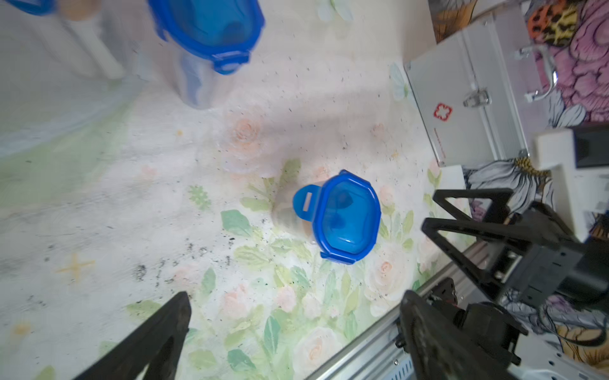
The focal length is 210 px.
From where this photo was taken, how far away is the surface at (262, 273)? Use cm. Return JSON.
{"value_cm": 32.1}

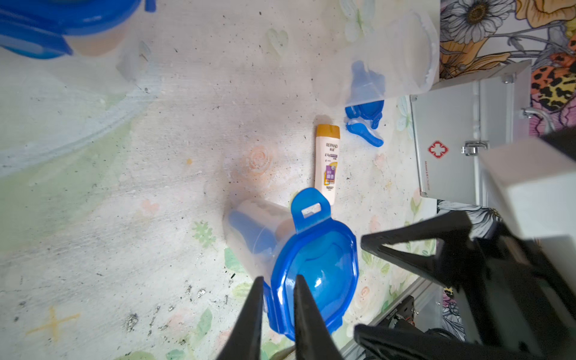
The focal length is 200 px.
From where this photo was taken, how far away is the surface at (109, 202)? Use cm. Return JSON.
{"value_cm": 19.5}

